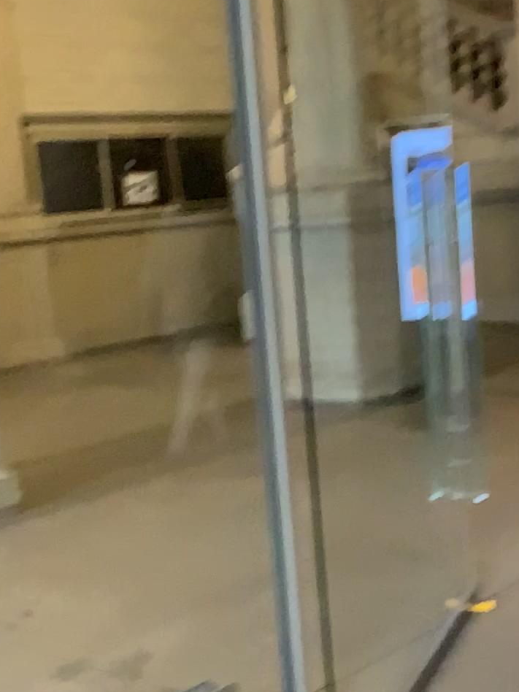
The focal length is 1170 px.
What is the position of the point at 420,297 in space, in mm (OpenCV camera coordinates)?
(548, -165, 3975)

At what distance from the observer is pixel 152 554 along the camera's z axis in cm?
483

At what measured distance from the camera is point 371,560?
4.62 metres

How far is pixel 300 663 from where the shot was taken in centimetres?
324

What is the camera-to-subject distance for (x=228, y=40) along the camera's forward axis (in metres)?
2.79

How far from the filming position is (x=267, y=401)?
288 cm

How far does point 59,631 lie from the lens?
4132 mm

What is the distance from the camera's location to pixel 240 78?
2.80 meters

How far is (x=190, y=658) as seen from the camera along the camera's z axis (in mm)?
3811

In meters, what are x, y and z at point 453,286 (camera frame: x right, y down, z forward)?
(0.66, -0.20, 3.96)

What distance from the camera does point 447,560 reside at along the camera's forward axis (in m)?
4.55
